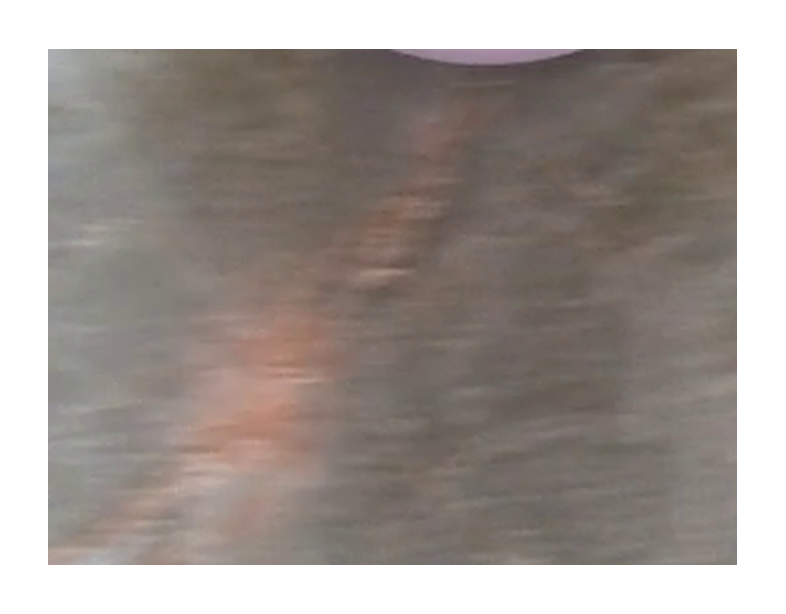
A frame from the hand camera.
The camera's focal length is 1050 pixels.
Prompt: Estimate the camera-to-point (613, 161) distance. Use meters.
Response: 0.091

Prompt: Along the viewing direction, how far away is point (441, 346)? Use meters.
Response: 0.090

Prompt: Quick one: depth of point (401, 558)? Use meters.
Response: 0.087

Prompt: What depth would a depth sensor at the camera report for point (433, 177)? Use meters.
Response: 0.093

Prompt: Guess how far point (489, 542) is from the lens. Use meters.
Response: 0.087

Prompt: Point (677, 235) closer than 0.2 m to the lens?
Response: yep

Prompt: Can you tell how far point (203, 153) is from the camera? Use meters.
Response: 0.095

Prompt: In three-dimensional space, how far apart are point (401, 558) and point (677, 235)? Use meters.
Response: 0.036

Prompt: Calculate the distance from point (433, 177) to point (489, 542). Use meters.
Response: 0.032

